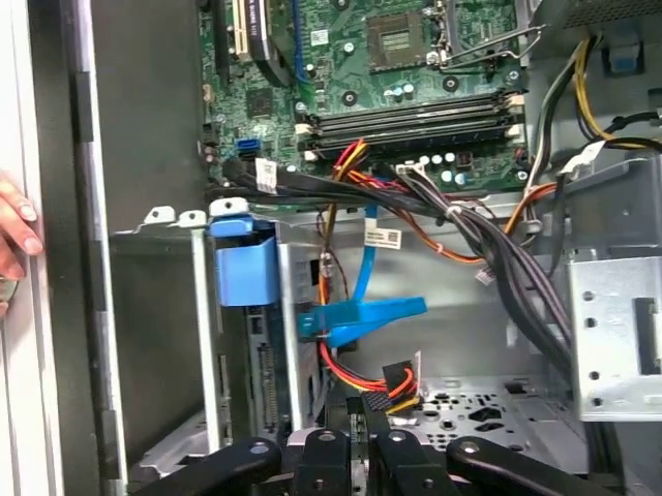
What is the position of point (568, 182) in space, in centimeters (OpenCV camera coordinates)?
(12.9, -3.8, 21.8)

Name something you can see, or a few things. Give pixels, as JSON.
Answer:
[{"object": "light-blue flat cable", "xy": [362, 271]}]

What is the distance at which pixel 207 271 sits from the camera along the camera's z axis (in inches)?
7.43

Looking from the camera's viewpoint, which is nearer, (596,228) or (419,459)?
(419,459)

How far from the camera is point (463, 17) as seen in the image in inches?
11.69

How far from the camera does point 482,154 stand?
29.6cm

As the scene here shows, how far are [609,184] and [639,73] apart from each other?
0.555 feet

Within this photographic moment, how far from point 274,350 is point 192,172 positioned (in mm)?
177

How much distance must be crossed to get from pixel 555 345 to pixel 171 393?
0.215 metres

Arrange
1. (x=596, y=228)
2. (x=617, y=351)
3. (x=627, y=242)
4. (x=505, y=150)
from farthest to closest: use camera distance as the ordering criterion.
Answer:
(x=505, y=150)
(x=596, y=228)
(x=627, y=242)
(x=617, y=351)

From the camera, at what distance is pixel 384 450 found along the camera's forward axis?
0.346 feet

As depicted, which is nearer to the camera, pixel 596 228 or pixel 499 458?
pixel 499 458

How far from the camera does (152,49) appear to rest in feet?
0.854

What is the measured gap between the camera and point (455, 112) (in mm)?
293

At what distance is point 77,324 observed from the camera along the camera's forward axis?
0.582ft

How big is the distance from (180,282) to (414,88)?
0.221m

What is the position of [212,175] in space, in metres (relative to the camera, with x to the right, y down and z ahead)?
(-0.093, -0.062, 0.329)

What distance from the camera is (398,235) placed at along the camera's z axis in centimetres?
26.5
